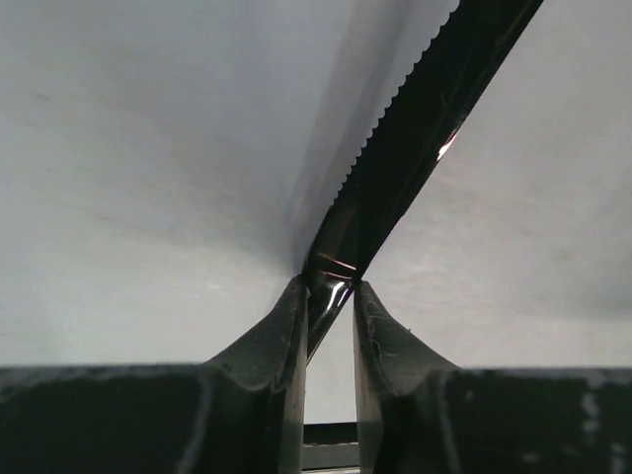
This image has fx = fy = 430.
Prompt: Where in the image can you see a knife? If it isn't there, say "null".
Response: (413, 128)

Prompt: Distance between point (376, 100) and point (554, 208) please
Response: Approx. 8.5 centimetres.

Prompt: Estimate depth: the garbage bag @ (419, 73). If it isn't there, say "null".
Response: null

